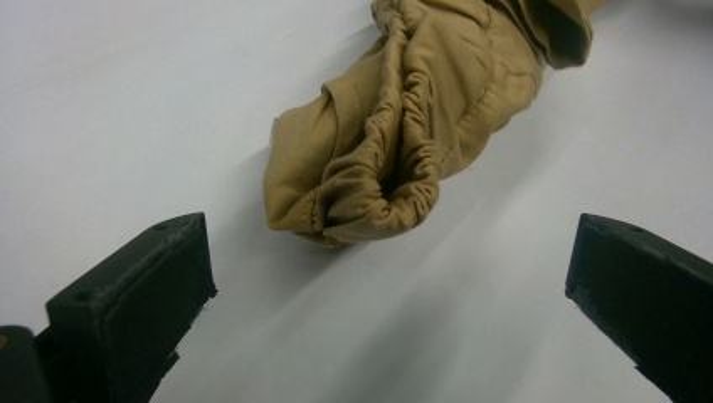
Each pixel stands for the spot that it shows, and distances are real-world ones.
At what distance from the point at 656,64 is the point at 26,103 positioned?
35.3 centimetres

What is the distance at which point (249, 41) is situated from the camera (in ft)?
0.668

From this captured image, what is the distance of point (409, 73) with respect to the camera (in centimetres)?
10.2

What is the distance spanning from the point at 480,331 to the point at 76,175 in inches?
6.68

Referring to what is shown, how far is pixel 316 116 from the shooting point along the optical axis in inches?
4.06

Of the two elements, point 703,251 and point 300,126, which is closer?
point 300,126

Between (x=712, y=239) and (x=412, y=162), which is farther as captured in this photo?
(x=712, y=239)

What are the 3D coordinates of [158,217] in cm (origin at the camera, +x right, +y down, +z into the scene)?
(-7.7, 0.6, 14.2)

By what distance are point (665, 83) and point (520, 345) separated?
8.04 inches

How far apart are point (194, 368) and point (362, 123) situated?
9.3cm

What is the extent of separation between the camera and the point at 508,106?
12.1cm

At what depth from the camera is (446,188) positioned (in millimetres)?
165

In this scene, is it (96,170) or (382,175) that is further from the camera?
(96,170)

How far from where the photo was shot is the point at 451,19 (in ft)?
0.357

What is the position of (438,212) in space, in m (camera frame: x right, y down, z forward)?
(0.035, 0.005, 0.158)

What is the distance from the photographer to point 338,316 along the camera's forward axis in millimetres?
130

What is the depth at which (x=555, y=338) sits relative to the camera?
0.442 feet

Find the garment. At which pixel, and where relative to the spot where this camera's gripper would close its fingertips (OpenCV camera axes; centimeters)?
(404, 133), offset (0.3, -2.6, -1.7)
